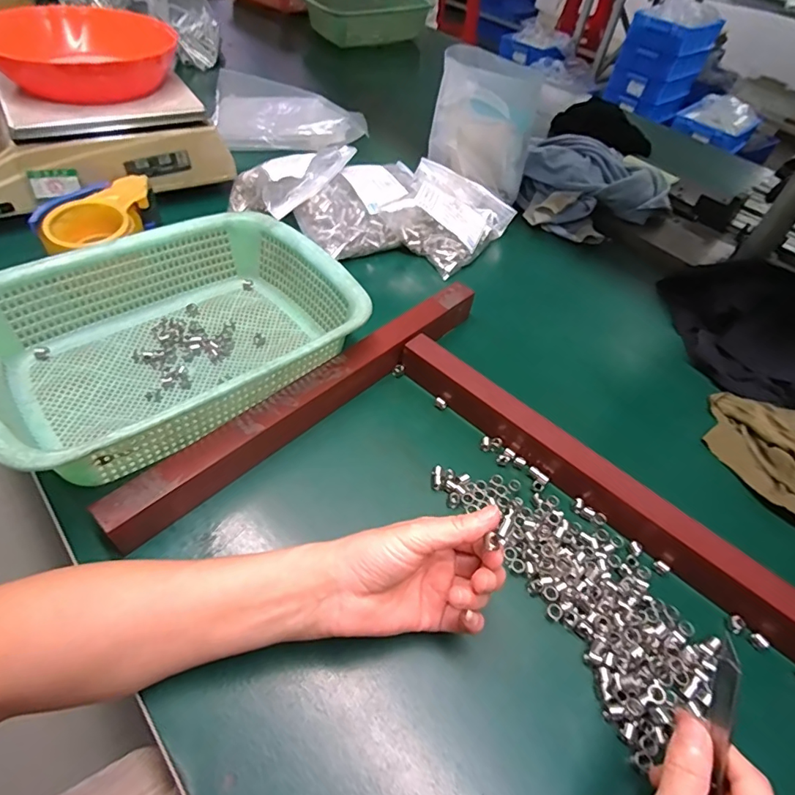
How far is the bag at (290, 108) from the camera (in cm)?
78.1
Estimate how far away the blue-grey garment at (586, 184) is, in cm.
69.8
